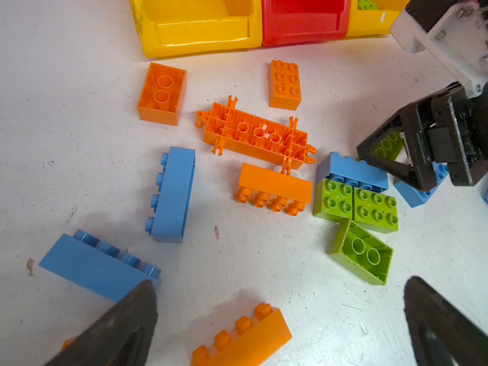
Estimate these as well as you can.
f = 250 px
If the image were rotated 90 degrees counterclockwise, would the orange brick @ (160, 104) be above or below the blue side-lying brick @ (80, 258)?
Options: below | above
above
When the orange brick @ (160, 104) and the lime green brick @ (357, 251) are slid together sideways, which edge of the lime green brick @ (357, 251) makes contact, right or left?
Options: left | right
left
Reading the photo row by row from the bottom, which of the orange brick @ (160, 104) or the blue side-lying brick @ (80, 258) would you reach first?
Options: the orange brick | the blue side-lying brick
the blue side-lying brick
If your gaze crosses the photo side to side and lands on the blue side-lying brick @ (80, 258) later than the lime green brick @ (357, 251), which edge is it heading toward, right or left?
Options: left | right
left
With y measured downward from the top of the image, whose center has the higher y number, the blue side-lying brick @ (80, 258) or the orange brick @ (160, 104)?
Options: the blue side-lying brick | the orange brick
the blue side-lying brick
